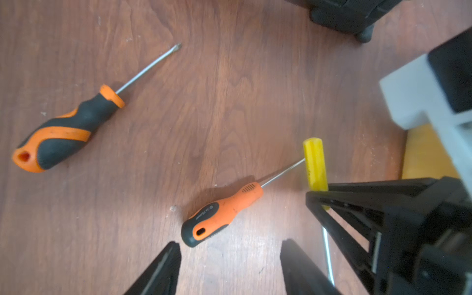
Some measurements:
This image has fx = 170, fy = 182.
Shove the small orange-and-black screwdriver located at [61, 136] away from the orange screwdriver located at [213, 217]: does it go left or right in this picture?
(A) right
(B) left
B

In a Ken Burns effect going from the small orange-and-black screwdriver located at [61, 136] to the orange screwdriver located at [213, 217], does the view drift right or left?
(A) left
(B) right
B

